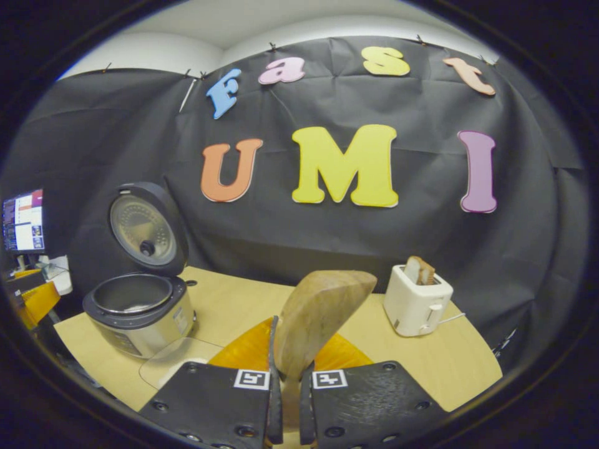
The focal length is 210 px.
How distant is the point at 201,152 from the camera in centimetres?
92.5

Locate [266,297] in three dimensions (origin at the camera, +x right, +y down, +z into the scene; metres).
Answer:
(-0.108, 0.277, 0.643)

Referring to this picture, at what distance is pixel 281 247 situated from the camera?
74.8 centimetres

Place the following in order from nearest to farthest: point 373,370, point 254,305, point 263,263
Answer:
point 373,370
point 254,305
point 263,263

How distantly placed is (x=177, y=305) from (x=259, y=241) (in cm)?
48.3

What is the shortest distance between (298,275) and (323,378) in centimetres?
70.2

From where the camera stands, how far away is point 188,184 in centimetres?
90.8

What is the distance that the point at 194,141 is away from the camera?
0.930 meters

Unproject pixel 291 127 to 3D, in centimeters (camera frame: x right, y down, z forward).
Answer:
(-2.6, -43.0, 72.1)

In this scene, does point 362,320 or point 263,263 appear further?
point 263,263

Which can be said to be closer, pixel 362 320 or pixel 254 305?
pixel 362 320

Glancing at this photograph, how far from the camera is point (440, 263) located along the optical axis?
0.553 m

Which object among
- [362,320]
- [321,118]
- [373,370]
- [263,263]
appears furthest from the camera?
[263,263]

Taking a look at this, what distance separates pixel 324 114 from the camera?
2.159ft

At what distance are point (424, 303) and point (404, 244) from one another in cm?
26.0

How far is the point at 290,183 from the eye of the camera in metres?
0.732

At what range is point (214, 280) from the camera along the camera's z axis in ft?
2.525

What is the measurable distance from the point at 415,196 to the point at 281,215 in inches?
18.31

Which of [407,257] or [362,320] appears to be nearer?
[362,320]

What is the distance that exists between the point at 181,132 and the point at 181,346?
47.69 inches

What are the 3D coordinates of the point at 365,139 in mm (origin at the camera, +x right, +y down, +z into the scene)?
(220, -321, 602)

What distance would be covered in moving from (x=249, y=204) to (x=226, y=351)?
0.750 m

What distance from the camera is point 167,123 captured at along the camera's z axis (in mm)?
910
